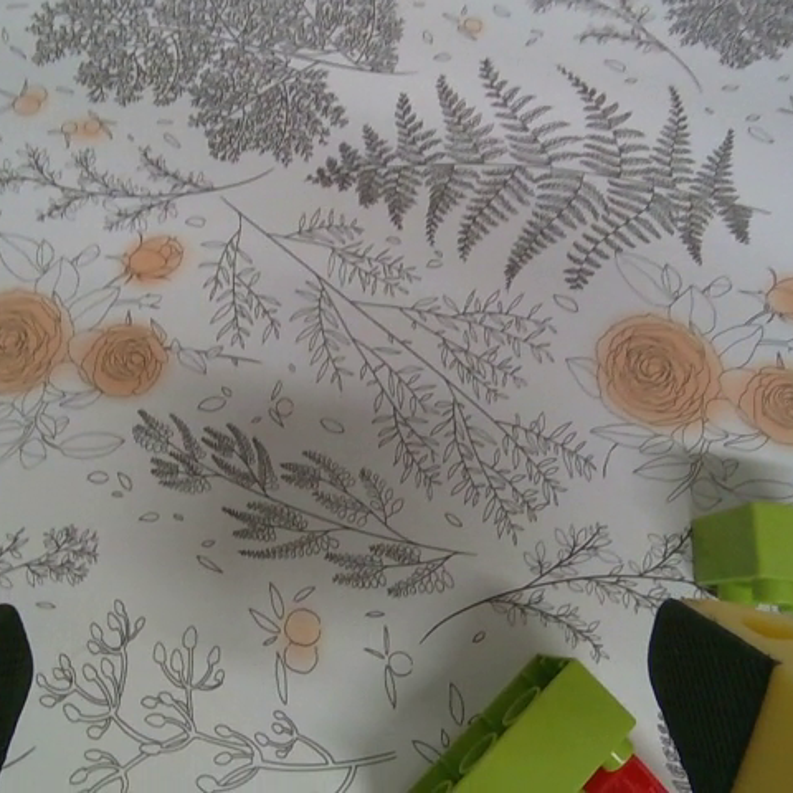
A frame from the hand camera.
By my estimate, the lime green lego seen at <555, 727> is 14.7 cm from the camera.
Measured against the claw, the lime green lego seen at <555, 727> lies right.
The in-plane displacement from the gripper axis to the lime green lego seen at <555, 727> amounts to 5.1 cm right and 6.1 cm down.
